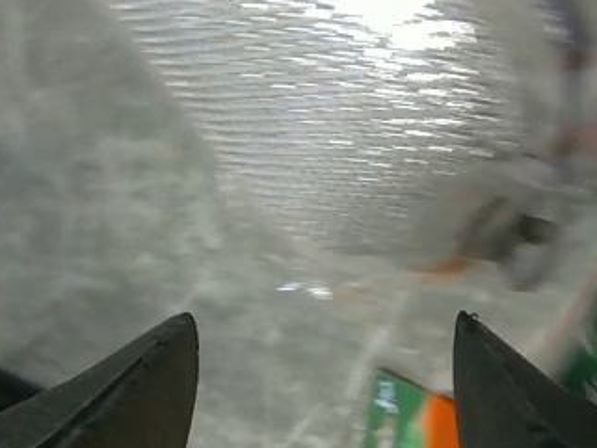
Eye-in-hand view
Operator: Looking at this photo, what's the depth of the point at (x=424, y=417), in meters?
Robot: about 0.231 meters
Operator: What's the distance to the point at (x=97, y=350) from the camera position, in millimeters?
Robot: about 360 millimeters
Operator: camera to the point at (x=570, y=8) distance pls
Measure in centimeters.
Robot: about 11.8 centimeters
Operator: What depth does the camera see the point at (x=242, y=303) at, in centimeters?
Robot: about 27.6 centimeters
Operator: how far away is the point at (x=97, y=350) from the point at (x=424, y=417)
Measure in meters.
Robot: about 0.188 meters
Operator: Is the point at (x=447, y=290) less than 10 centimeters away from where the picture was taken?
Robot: no
